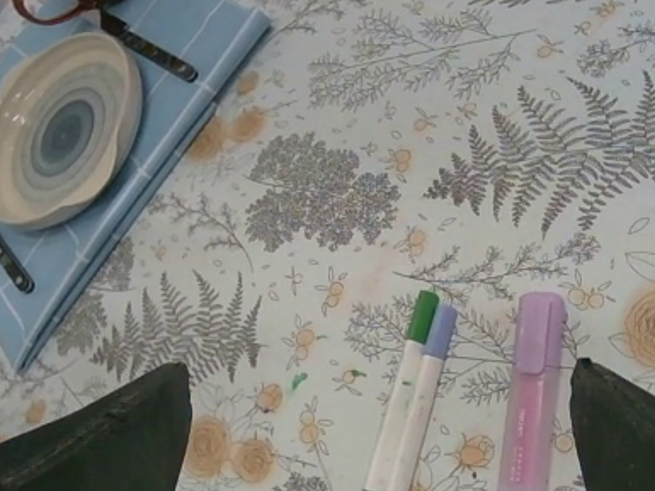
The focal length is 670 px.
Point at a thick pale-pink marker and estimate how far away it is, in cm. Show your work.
Location: (540, 325)
Endpoints: (509, 406), (554, 411)
Size in pixels = sqrt((554 - 509)**2 + (411 - 406)**2) = 45 px
True size ~ 2.3 cm
Distance = focal length * true size / size in pixels = 670 * 2.3 / 45 = 34.2 cm
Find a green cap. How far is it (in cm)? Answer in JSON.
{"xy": [426, 304], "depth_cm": 38.5}
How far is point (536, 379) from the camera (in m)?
0.336
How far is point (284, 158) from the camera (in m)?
0.478
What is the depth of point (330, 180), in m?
0.453
